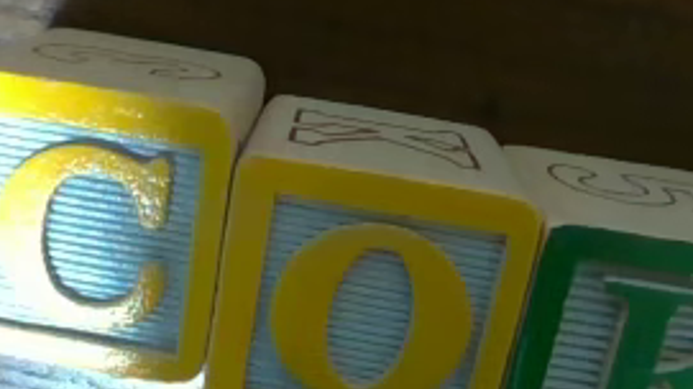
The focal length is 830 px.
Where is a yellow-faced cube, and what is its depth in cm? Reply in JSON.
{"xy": [384, 218], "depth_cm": 7.8}
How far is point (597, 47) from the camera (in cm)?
10.2
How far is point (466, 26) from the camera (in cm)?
10.3
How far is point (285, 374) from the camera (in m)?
0.08
